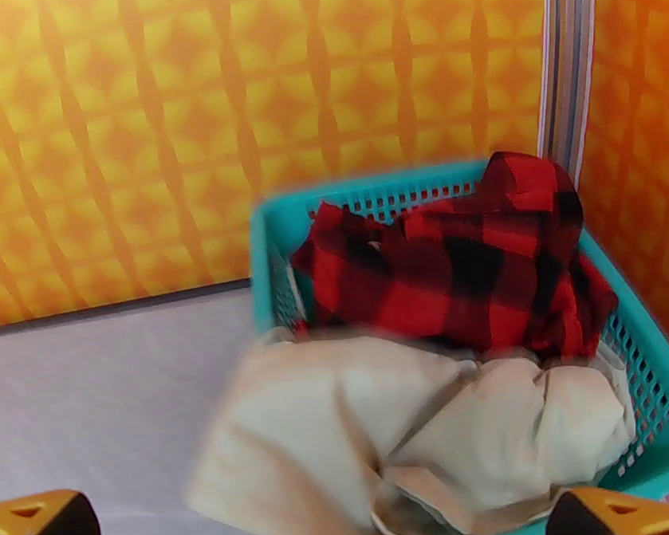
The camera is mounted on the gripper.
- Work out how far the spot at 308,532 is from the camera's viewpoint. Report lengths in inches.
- Roughly 9.4 in.
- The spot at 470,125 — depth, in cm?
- Depth: 49.8 cm.
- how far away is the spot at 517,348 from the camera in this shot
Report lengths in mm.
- 313 mm, roughly.
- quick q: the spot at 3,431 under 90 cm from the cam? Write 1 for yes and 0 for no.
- 1
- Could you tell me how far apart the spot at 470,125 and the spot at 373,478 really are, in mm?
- It comes to 356 mm.
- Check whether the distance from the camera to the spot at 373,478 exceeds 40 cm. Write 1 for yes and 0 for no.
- 0
